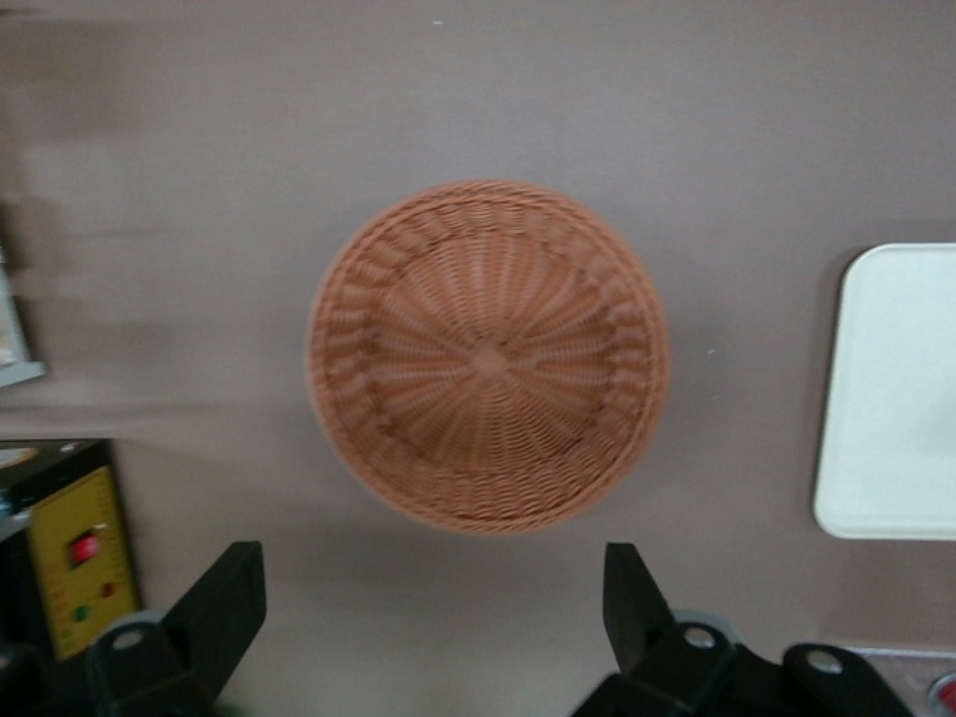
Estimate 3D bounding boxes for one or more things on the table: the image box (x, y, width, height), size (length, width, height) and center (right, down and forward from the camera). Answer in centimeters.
brown wicker basket: [308, 181, 361, 352], [28.2, 28.1, 5.7], [0.8, 0.2, 49.2] cm

